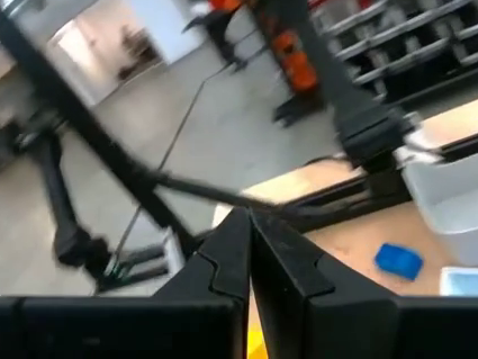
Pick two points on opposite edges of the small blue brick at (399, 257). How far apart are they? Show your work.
True span ≈ 3.7 cm
Edges: (394, 274), (403, 246)
Apparent span = sqrt((403 - 394)^2 + (274 - 246)^2) = 29 px
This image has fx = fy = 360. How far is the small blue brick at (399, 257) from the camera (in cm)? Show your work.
Distance = focal length * true span / apparent span = 360 * 3.7 / 29 = 45.9 cm
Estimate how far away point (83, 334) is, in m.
0.04
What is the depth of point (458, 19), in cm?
178.4
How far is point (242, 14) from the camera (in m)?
2.50
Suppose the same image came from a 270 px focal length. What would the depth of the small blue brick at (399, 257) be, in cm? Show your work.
Distance = focal length * true span / apparent span = 270 * 3.7 / 29 = 34.4 cm
